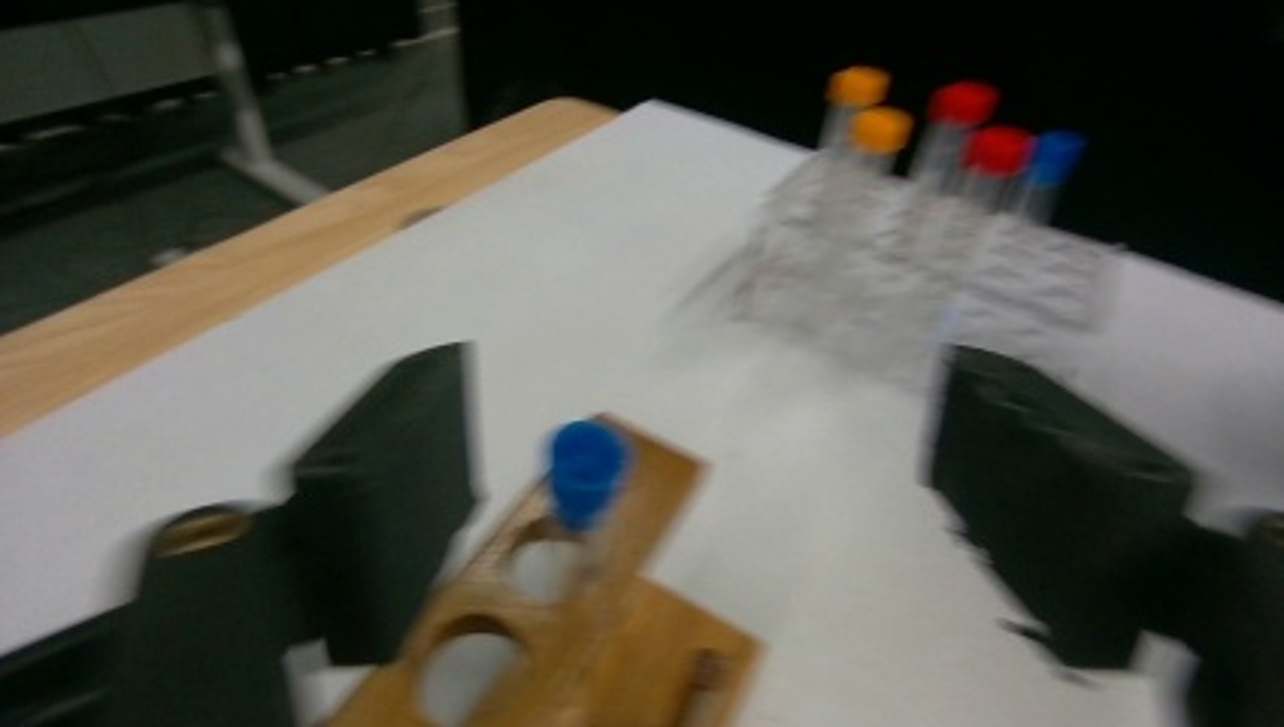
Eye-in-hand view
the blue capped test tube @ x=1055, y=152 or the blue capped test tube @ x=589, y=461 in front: the blue capped test tube @ x=589, y=461
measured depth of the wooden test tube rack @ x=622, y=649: 207mm
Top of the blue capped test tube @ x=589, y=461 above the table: 122mm
